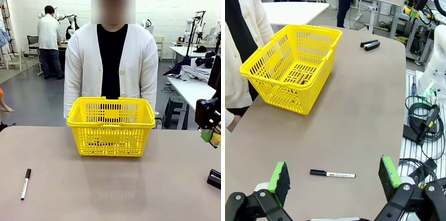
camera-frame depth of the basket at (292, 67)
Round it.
Somewhere near 75 cm.
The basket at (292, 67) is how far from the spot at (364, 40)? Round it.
About 49 cm.
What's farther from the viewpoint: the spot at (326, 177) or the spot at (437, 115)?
The spot at (437, 115).
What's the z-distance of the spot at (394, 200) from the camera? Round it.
It's 8 cm away.
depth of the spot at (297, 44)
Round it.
It's about 71 cm away.
